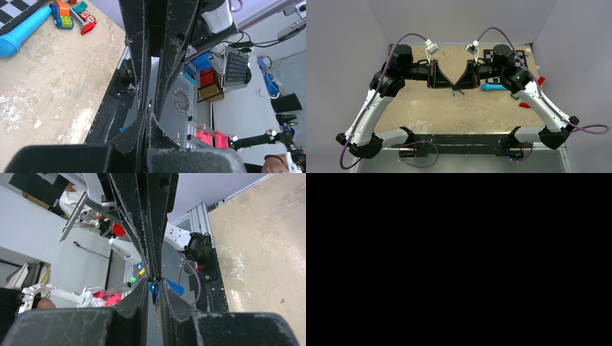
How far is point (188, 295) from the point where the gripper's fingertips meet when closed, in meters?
0.487

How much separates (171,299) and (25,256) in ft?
8.804

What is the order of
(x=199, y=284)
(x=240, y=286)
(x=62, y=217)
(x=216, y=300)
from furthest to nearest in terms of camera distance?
(x=62, y=217) → (x=199, y=284) → (x=216, y=300) → (x=240, y=286)

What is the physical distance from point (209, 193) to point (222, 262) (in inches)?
13.82

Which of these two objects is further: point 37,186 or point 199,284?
point 37,186

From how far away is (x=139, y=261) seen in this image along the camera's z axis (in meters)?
0.917

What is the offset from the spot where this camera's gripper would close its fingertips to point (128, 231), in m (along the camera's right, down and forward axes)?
(-0.027, -0.059, 0.019)

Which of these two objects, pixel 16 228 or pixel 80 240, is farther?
pixel 80 240

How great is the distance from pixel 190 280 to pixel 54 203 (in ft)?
3.077

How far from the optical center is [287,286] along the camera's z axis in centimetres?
40.9

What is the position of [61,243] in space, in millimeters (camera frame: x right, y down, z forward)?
(-1500, -284, 2471)

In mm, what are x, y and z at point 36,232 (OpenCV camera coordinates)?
(-1733, -415, 2243)

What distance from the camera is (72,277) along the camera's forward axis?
2425 millimetres

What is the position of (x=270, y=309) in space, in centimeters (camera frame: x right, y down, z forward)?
(30.9, 12.9, 41.7)

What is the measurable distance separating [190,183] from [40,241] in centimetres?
241.6

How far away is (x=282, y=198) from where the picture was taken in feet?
1.659

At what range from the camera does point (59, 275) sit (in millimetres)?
2302

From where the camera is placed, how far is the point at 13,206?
7.013 feet

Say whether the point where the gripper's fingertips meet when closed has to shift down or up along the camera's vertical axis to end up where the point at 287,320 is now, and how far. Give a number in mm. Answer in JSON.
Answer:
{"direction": "down", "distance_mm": 120}

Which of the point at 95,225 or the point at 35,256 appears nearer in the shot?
the point at 95,225

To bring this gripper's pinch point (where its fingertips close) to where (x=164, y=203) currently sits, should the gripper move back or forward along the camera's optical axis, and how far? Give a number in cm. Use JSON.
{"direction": "back", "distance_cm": 2.8}

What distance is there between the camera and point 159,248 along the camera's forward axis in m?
0.131

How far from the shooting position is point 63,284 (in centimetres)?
229.2

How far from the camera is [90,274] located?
265.5cm

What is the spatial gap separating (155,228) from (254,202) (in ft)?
1.997

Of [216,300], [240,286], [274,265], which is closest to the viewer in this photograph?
[274,265]

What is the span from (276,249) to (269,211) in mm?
149
